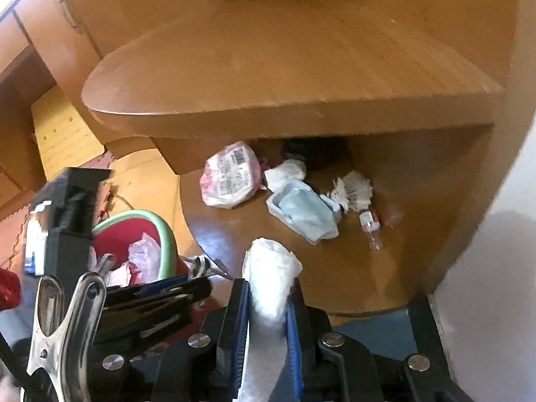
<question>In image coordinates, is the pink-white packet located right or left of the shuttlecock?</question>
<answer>left</answer>
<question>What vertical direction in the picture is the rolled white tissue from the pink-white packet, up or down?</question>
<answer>down</answer>
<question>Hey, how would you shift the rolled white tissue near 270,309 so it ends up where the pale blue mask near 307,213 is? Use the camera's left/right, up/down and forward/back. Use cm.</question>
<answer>right by 6.7, then up by 3.4, then forward by 32.6</answer>
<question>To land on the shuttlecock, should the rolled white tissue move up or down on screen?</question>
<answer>up</answer>
